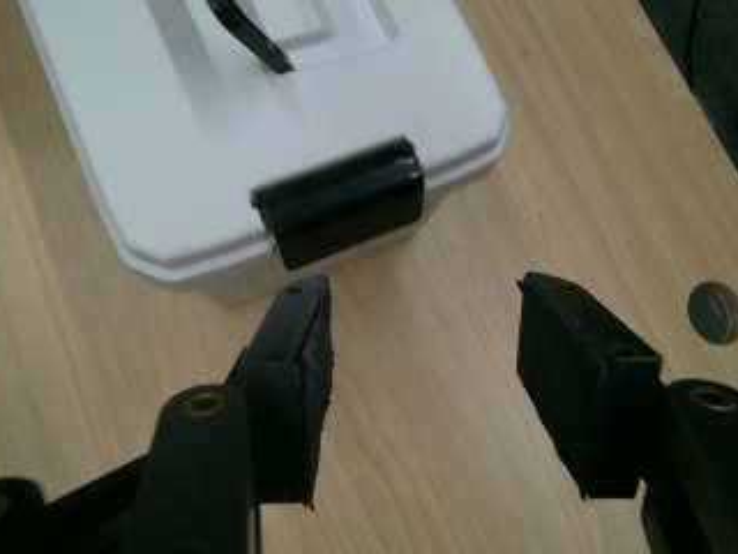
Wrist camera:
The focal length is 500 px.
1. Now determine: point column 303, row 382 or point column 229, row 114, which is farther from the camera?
Point column 229, row 114
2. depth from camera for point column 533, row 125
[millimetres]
387 mm
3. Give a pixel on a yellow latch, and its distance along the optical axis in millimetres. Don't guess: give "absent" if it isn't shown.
absent
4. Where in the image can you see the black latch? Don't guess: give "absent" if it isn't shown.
column 342, row 213
